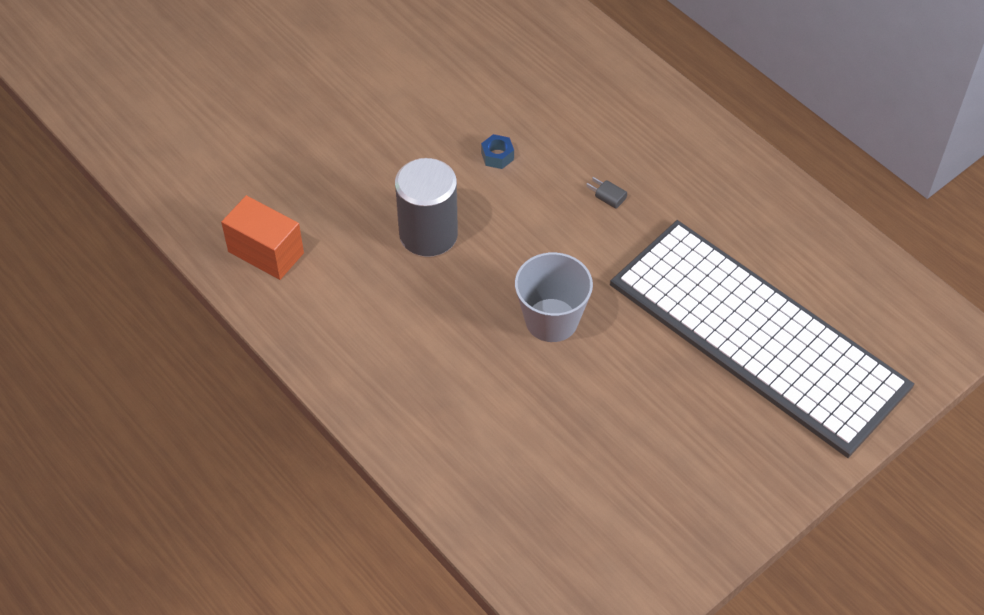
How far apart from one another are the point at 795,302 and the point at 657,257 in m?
0.176

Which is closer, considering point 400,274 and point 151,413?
point 400,274

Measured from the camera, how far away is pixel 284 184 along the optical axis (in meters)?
2.015

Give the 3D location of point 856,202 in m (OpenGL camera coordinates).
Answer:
(0.709, 0.204, -3.033)

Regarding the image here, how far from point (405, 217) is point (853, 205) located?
1.395m

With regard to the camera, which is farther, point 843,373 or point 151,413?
point 151,413

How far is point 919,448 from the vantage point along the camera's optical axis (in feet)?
8.921

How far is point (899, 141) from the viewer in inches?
118.24

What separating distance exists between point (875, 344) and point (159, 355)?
4.695 ft

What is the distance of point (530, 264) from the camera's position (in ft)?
6.082

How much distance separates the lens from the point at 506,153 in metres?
2.019

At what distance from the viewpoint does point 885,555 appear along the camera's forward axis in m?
2.602

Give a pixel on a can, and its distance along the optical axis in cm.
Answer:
(427, 207), 186.2 cm

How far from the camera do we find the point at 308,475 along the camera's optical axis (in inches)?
105.83

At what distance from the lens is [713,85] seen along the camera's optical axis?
320.9 cm

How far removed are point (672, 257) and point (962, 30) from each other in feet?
3.499

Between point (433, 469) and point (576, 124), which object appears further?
point (576, 124)

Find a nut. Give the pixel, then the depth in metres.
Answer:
[497, 144], 2.041 metres

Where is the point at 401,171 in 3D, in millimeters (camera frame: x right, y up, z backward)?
(-109, 165, -1885)
